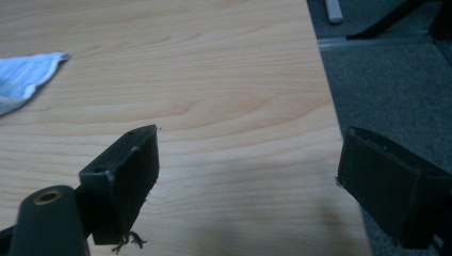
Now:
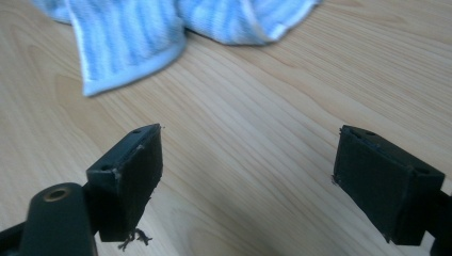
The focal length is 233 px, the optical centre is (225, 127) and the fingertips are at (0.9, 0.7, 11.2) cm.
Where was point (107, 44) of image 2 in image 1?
out of view
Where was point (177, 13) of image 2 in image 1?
out of view
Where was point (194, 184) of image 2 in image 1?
out of view
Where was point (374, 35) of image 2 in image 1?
[110, 59]
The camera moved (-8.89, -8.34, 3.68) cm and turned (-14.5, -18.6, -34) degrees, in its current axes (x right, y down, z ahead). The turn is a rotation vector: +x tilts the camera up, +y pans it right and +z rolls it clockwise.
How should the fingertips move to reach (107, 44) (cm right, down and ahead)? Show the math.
Match in image 1: out of view, so can't triangulate
Depth by eye ≈ 19.0 cm
Right of the camera ≈ -9.8 cm
Down from the camera ≈ -6.9 cm
From the fingertips = (right, down, depth) − fingertips = (-9.8, -6.9, 19.0) − (0.9, 0.7, 11.2) = (-10.7, -7.6, 7.8) cm
Is that point where the fingertips would close? no
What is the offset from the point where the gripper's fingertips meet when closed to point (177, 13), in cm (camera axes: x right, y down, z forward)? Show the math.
Match in image 1: out of view, so can't triangulate
Depth by eye ≈ 18.6 cm
Right of the camera = (x − centre x) × depth / focal length = (177 − 225) × 18.6 / 233 = -3.8 cm
Down from the camera = (y − centre y) × depth / focal length = (13 − 127) × 18.6 / 233 = -9.1 cm
From the fingertips = (right, down, depth) − fingertips = (-3.8, -9.1, 18.6) − (0.9, 0.7, 11.2) = (-4.7, -9.8, 7.4) cm
Is that point where the fingertips would close? no
